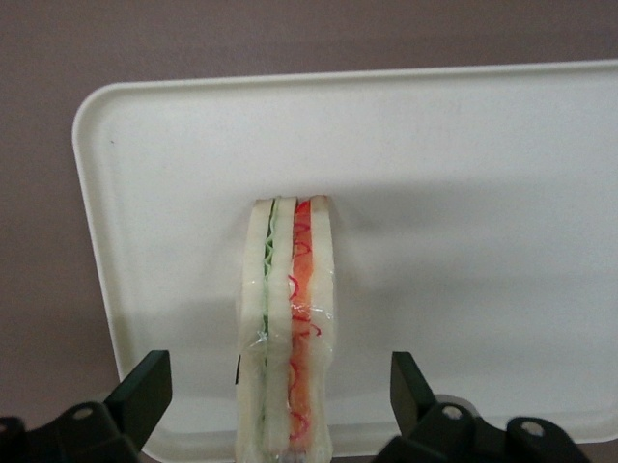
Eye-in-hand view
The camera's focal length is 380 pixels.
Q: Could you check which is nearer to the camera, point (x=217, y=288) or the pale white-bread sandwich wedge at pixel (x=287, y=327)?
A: the pale white-bread sandwich wedge at pixel (x=287, y=327)
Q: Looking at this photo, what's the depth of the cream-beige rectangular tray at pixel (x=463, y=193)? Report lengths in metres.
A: 0.239 m
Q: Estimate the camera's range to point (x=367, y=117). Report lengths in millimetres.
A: 226 mm
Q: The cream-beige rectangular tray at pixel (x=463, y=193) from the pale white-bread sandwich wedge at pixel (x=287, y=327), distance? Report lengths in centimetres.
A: 14.6 cm
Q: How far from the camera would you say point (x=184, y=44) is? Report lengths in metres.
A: 0.216 m
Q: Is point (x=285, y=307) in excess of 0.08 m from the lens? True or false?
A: true
